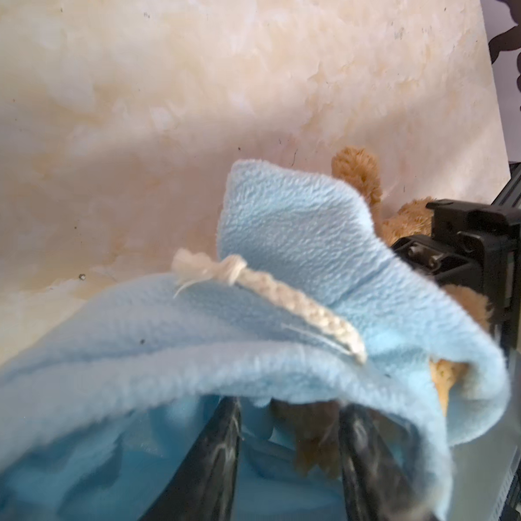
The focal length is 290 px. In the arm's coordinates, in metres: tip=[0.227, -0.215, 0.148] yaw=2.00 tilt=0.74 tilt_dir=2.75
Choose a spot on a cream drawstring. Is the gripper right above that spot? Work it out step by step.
Cream drawstring: pixel (315, 315)
Going straight down, the gripper lands at: (175, 327)
Offset right in the image ≈ -0.001 m
Offset up in the image ≈ 0.034 m
Image right, in the arm's axes = (cos(yaw), sin(yaw)) = (cos(2.00), sin(2.00)) = (-0.416, 0.909)
Image up, in the arm's axes = (-sin(yaw), cos(yaw)) = (-0.909, -0.416)
Move = offset right · image right + offset up · image up = -0.001 · (-0.416, 0.909) + 0.034 · (-0.909, -0.416) = (-0.030, -0.015) m
Goal = tip + move = (0.227, -0.215) + (-0.030, -0.015) = (0.197, -0.230) m
Distance to move = √((-0.030)² + (-0.015)²) = 0.034 m
Lined up (within 0.02 m)? 0.034 ≥ 0.02, so no
